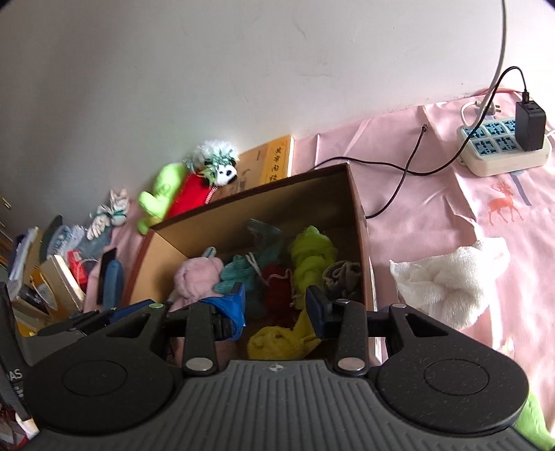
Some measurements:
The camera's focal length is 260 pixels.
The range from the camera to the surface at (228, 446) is 3.3 cm.
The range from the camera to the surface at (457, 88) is 38.2 cm.
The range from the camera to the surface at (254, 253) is 34.8 cm.
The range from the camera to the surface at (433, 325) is 6.8 cm.
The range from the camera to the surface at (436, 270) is 21.1 cm.
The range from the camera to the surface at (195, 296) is 30.9 cm.
